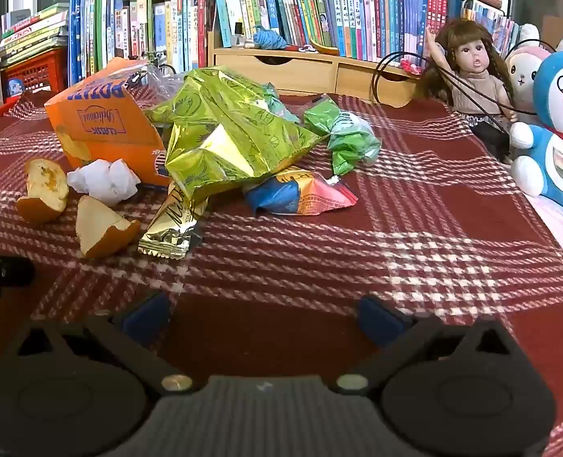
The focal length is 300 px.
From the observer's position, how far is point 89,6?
0.425m

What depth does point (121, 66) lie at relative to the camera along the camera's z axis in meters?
0.198

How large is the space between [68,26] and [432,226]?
0.793m

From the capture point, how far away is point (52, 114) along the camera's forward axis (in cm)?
18.3

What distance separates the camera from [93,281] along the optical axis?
0.151 metres

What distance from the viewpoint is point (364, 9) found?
46.6 centimetres

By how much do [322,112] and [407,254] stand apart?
0.611 feet

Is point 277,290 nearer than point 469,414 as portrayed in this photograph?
No

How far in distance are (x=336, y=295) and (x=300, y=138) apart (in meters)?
0.129

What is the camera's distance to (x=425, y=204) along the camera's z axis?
0.799ft

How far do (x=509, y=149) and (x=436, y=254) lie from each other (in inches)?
13.80

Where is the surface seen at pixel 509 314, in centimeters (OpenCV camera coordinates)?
(15.0, 5.7, 15.0)

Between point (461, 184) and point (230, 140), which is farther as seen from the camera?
point (461, 184)

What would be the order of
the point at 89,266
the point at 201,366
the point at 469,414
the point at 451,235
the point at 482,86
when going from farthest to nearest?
the point at 482,86 > the point at 451,235 > the point at 89,266 > the point at 201,366 > the point at 469,414

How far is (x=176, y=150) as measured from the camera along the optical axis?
183 mm

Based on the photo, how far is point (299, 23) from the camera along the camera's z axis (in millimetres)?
534

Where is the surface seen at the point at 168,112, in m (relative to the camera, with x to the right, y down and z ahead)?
(-0.075, -0.078, 0.181)
